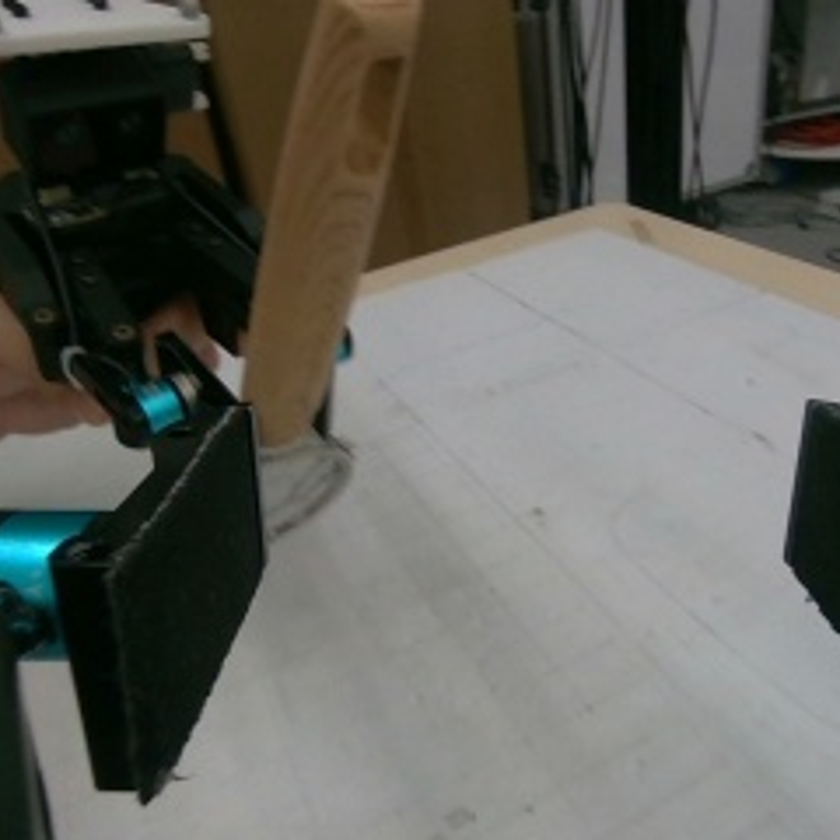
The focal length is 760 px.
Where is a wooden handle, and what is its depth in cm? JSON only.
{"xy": [362, 40], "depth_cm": 12.6}
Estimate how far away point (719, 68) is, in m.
2.360
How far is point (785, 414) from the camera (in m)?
0.388
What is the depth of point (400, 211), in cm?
197.8
